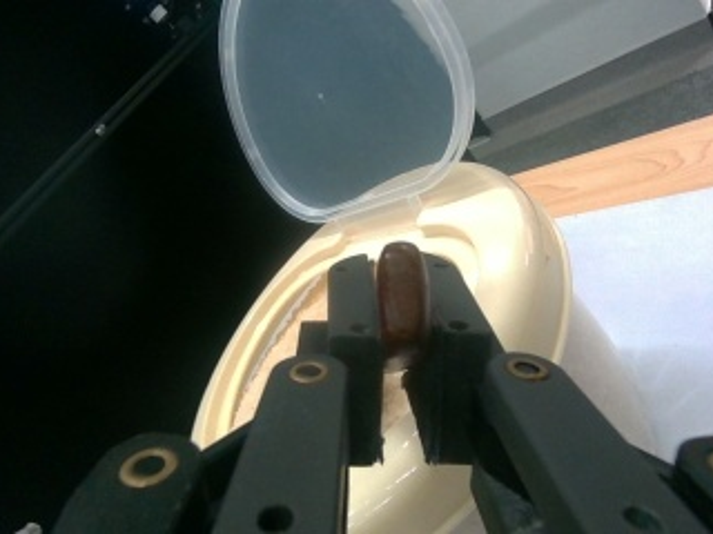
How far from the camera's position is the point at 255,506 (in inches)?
1.93

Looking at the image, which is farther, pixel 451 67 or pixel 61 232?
pixel 61 232

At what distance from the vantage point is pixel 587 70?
179.8 cm

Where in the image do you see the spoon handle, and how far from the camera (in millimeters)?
(402,301), 87 millimeters

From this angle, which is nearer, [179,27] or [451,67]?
[451,67]

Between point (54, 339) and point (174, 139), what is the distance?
1.867 ft

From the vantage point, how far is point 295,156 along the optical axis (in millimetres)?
274

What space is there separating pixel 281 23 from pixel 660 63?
1.844m

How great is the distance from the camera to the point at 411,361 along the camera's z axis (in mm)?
88

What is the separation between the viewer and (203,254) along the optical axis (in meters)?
1.284

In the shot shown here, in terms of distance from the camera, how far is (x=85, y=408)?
108.1cm

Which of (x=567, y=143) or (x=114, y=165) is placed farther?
(x=567, y=143)

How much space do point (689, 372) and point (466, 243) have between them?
0.153m

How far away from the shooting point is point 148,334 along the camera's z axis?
1.178 meters

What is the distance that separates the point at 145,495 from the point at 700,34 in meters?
2.079

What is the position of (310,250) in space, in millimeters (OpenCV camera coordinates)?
(-28, -10, 291)

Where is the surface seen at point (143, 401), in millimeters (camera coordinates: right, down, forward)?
(-517, 328, 1160)

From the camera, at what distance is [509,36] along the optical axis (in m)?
1.771
